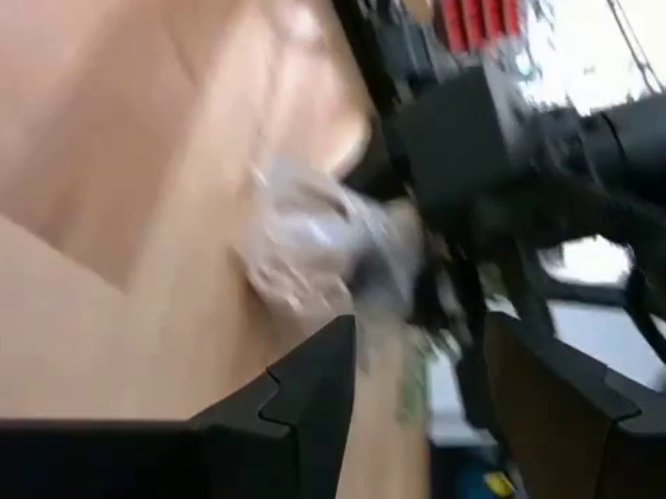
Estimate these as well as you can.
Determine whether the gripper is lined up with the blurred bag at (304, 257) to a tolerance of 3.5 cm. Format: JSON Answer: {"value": false}
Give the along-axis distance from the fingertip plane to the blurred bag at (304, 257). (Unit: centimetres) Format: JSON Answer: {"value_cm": 9.0}
